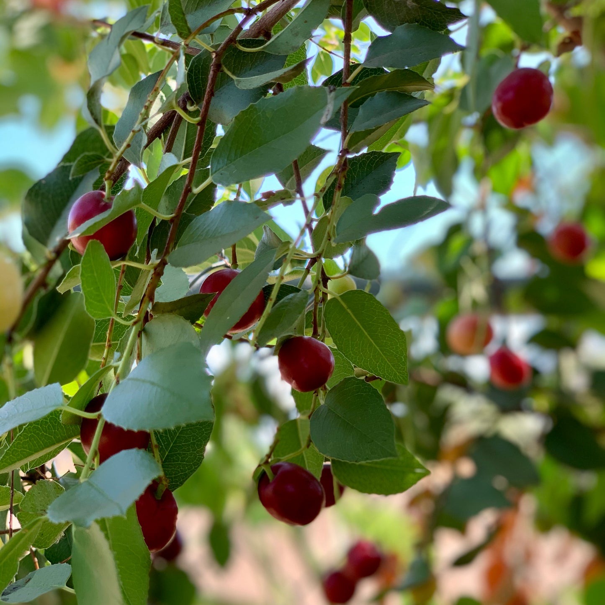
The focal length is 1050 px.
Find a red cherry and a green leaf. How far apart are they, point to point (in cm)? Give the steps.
Red cherry: pixel (156, 517), depth ≈ 32.3 cm
Green leaf: pixel (272, 133), depth ≈ 31.8 cm
Gap in the image plane ≈ 12.2 cm
Depth gap = 32.3 - 31.8 = 0.5 cm
Distance = √(gap in the image plane² + depth gap²) = √(12.2² + 0.5²) = 12.2 cm
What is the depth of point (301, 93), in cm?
31.2
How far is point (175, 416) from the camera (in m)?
0.268
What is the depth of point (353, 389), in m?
0.337
